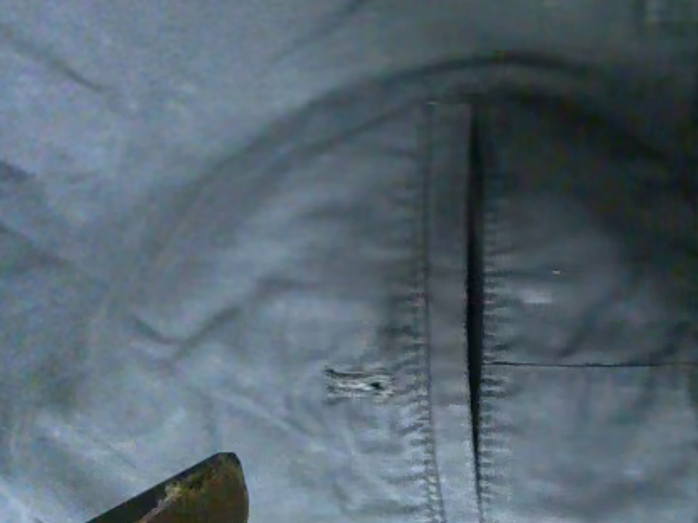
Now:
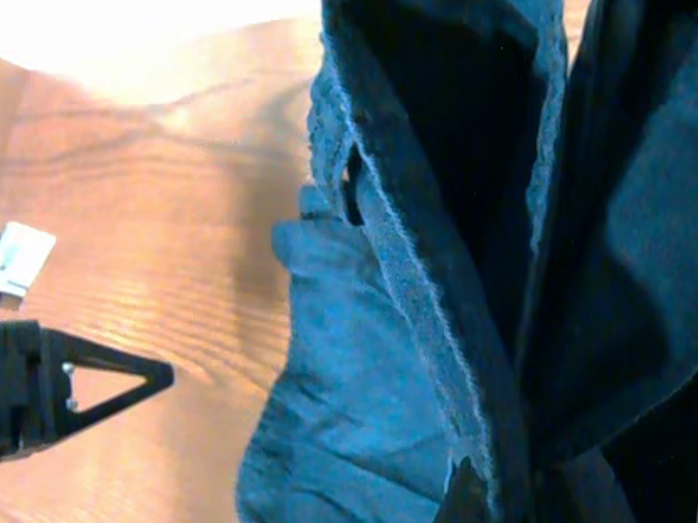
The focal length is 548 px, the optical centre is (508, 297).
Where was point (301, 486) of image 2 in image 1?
out of view
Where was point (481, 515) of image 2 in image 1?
on the gripper
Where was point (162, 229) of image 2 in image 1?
out of view
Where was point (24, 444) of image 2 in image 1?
out of view
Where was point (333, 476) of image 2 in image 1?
out of view
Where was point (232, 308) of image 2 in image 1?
out of view
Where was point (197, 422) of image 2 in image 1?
out of view
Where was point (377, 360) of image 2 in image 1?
out of view
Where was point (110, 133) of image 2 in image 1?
out of view
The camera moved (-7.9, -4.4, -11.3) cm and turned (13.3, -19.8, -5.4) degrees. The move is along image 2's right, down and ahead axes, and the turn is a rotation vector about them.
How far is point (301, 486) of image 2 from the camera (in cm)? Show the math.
Match in image 1: out of view, so can't triangulate
Estimated depth ≈ 41.0 cm
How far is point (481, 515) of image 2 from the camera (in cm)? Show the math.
Match in image 1: it moves with the camera, so can't triangulate
Estimated depth ≈ 7.5 cm
